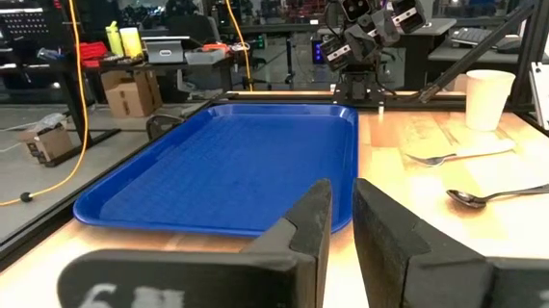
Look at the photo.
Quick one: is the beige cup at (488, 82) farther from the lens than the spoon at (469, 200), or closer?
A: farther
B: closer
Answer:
A
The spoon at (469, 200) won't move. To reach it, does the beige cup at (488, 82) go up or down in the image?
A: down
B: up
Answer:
A
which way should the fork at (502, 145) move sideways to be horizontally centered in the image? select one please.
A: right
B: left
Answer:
B
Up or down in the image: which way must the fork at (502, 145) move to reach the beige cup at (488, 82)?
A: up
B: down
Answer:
A
